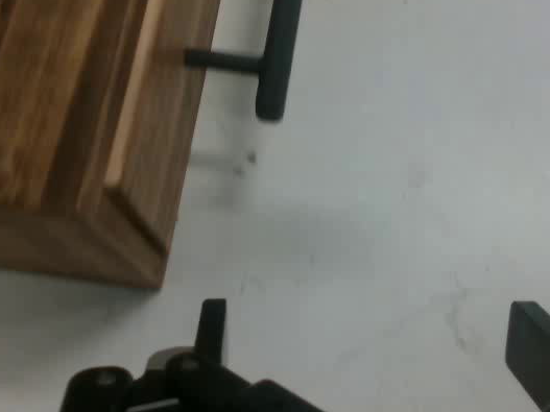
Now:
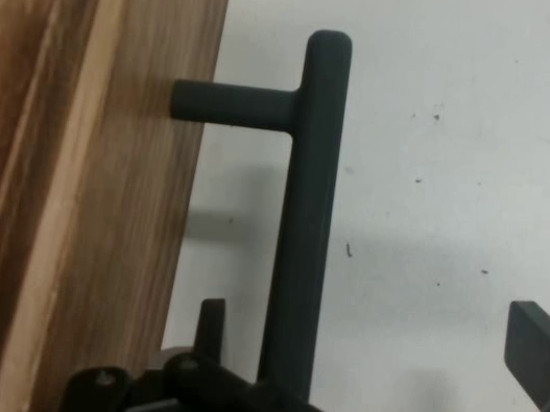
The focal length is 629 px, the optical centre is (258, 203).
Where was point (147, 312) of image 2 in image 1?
[207, 3]
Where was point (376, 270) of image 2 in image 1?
[339, 11]
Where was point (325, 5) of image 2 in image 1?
out of view
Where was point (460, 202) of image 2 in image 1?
out of view
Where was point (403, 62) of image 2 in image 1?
out of view
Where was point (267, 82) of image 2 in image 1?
out of view
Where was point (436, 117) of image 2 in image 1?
out of view
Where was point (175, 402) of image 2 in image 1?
on the gripper
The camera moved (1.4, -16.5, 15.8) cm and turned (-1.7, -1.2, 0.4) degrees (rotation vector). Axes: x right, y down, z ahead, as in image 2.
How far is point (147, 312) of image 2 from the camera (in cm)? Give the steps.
In image 1: (207, 3)
Lens distortion: small
Without the rotation = (207, 3) rotated by (1.7, 1.2, -0.4) degrees = (218, -17)
Shift in y = -17 − 312 = -329 px
Pixels from centre = -17 − 203 = -220 px
Depth = (focal length × move down − pixels from centre × move ahead) / shift = (629 × (-16.5) − (-220) × 15.8) / (-329) = (-10378.5 − (-3476)) / (-329) = -6902.5 / (-329) = 21.0 cm
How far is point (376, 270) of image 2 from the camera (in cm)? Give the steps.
In image 1: (339, 11)
Lens distortion: small
Without the rotation = (339, 11) rotated by (1.7, 1.2, -0.4) degrees = (352, -11)
Shift in y = -11 − 270 = -281 px
Pixels from centre = -11 − 203 = -214 px
Depth = (focal length × move down − pixels from centre × move ahead) / shift = (629 × (-16.5) − (-214) × 15.8) / (-281) = (-10378.5 − (-3381.2)) / (-281) = -6997.3 / (-281) = 24.9 cm
